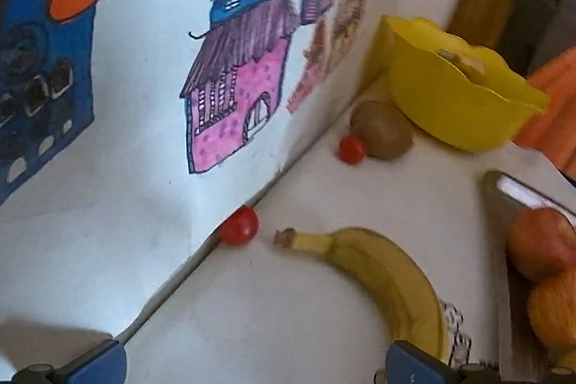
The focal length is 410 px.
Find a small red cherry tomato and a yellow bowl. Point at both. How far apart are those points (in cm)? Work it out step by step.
Small red cherry tomato: pixel (242, 224), depth ~ 24.6 cm
Yellow bowl: pixel (461, 113), depth ~ 36.8 cm
Gap in the image plane ~ 25.5 cm
Depth gap = 36.8 - 24.6 = 12.2 cm
Distance = sqrt(gap in the image plane**2 + depth gap**2) = sqrt(25.5**2 + 12.2**2) = 28.3 cm
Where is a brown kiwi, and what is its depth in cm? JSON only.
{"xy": [379, 123], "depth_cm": 34.7}
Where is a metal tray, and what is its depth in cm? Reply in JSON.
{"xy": [498, 188], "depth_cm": 38.9}
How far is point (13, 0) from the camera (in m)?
0.06
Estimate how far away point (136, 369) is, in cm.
18.9
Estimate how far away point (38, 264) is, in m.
0.11
